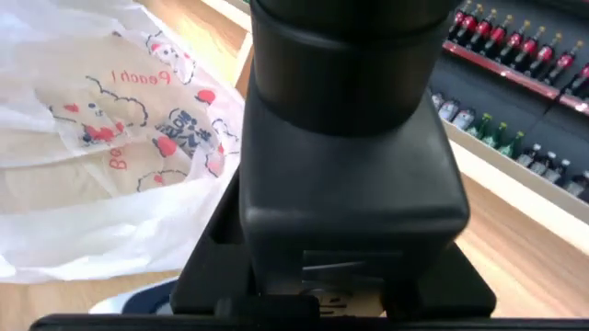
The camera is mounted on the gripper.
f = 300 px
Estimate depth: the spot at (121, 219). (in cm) about 21.5 centimetres
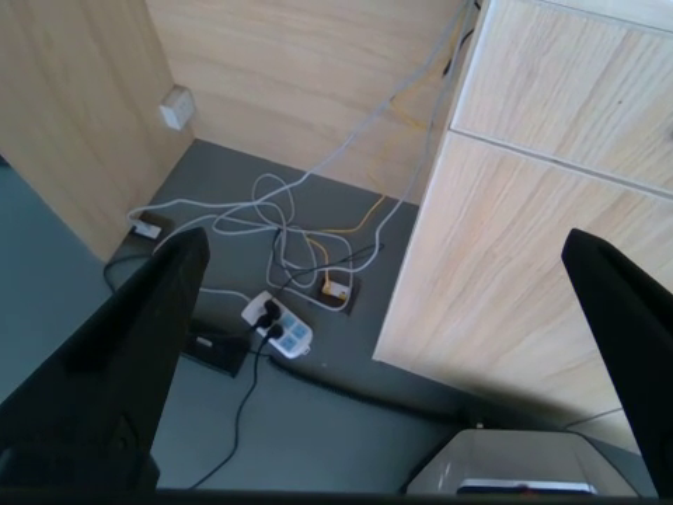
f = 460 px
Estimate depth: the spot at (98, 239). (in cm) about 105.7 centimetres
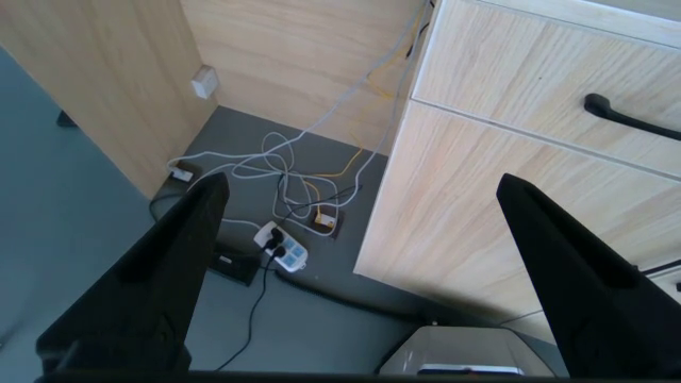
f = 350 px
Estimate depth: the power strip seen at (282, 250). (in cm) about 101.2 centimetres
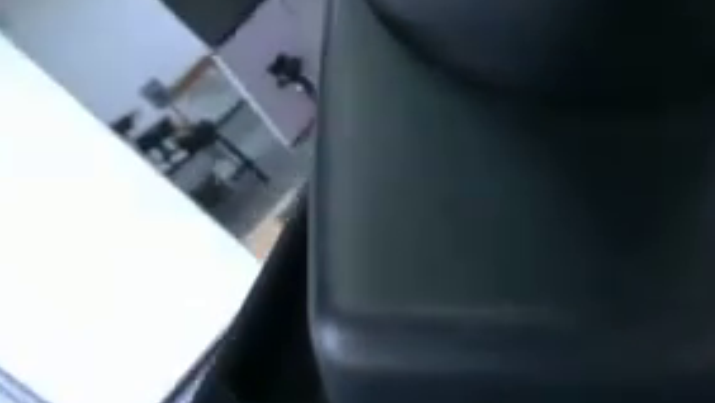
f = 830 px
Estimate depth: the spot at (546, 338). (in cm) about 5.4 centimetres
